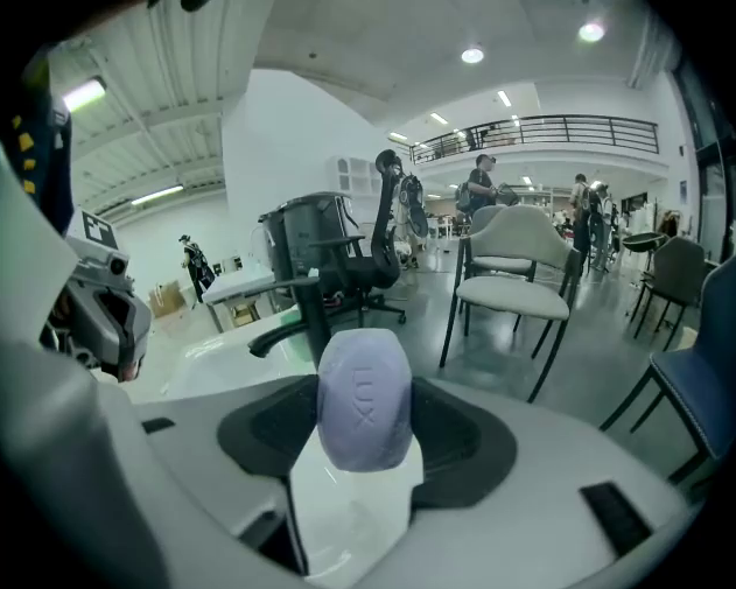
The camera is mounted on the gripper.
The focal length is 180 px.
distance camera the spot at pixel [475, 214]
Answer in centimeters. Maybe 90.1cm.
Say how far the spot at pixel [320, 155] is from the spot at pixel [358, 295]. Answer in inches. Around 94.6in.
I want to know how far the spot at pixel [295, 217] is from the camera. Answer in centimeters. It's about 146.5cm away.
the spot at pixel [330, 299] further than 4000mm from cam no
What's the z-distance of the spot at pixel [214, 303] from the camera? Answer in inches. Somewhere near 34.2in.
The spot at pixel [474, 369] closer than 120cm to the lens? yes
